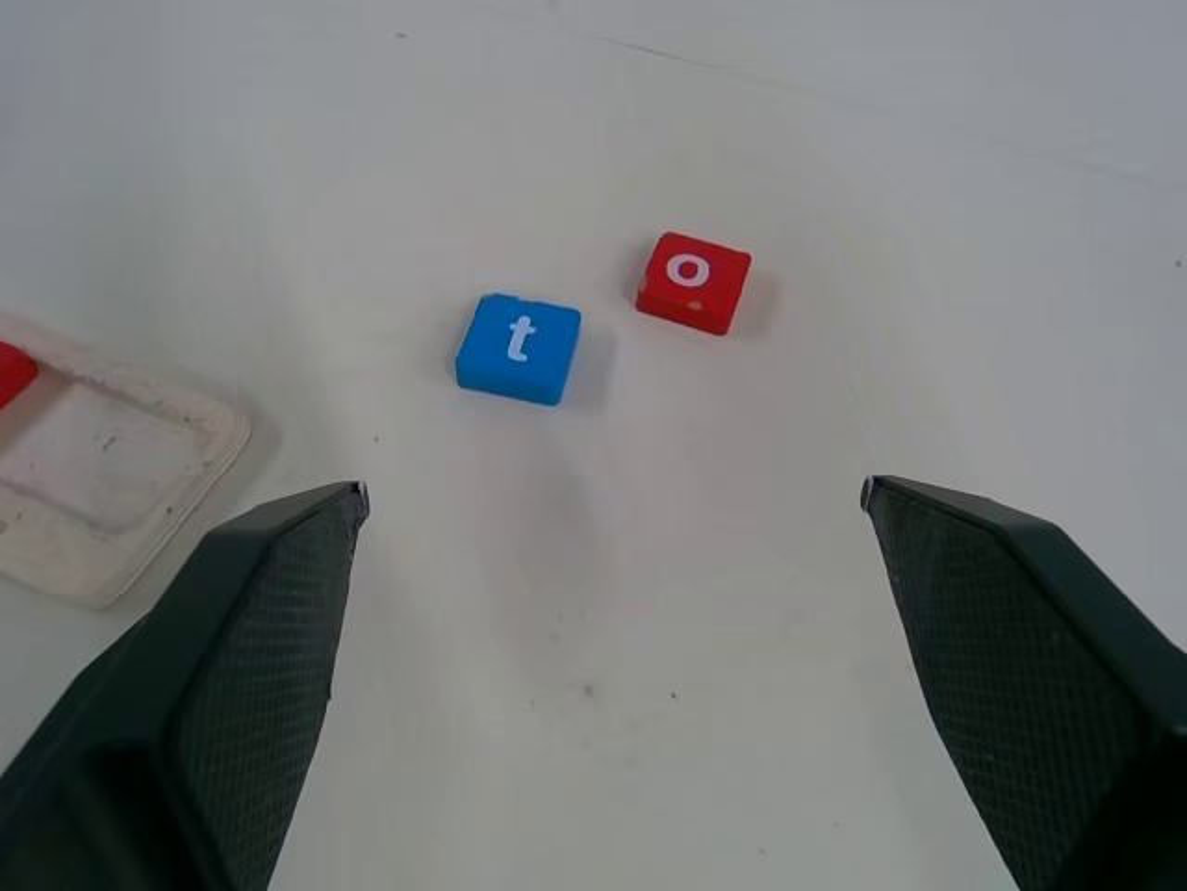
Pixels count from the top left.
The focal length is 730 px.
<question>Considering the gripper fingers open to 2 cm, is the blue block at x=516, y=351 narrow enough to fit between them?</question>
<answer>no</answer>
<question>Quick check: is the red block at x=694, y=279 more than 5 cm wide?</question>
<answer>no</answer>
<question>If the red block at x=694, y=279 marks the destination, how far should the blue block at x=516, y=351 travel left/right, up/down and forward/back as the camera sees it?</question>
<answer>right 5.5 cm, then up 2.6 cm, then forward 1.9 cm</answer>
